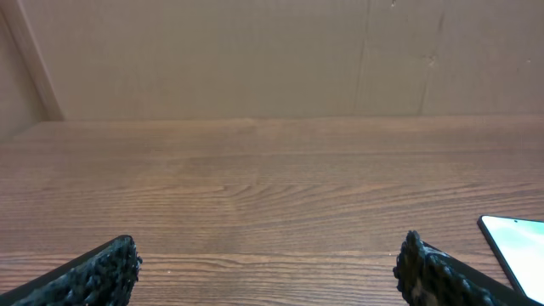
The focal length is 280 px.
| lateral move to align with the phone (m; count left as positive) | -0.265 |
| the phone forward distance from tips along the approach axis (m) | 0.160 |
